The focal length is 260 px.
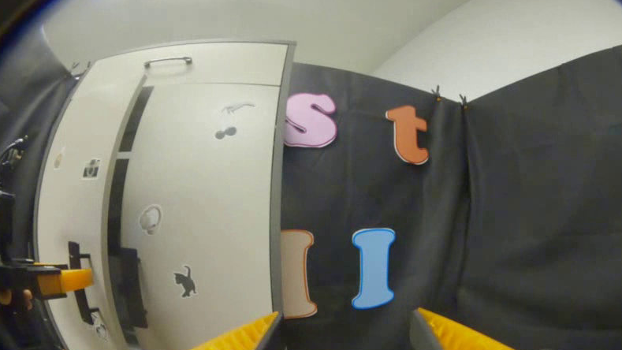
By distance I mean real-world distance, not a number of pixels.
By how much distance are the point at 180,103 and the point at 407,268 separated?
2.864 feet

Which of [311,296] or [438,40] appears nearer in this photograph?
[311,296]

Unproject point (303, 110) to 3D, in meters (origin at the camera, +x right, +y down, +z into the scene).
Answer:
(-0.030, -0.265, 0.898)

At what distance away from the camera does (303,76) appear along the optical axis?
97.9 centimetres

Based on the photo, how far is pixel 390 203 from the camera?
84.2 centimetres

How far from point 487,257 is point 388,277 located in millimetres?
363

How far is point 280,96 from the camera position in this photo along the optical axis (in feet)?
1.602

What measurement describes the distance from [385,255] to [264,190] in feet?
1.859

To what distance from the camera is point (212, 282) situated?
0.363 meters

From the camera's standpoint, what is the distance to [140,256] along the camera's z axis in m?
0.349

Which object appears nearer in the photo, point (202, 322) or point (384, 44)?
point (202, 322)

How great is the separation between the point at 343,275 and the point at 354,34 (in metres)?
2.051

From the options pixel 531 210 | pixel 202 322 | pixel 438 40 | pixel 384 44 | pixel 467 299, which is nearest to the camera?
pixel 202 322

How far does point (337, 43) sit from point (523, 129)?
1.827m

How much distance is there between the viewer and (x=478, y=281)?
2.170 ft

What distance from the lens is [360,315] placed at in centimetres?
73.9

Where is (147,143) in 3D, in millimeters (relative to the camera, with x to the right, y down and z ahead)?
(-309, -77, 404)

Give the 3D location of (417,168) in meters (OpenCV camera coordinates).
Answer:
(0.390, -0.036, 0.879)

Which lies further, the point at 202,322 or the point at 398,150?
the point at 398,150

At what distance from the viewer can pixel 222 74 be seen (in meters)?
0.472

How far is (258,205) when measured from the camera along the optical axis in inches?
16.44

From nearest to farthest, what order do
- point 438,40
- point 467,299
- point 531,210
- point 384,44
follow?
point 531,210
point 467,299
point 438,40
point 384,44

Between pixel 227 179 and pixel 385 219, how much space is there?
596mm
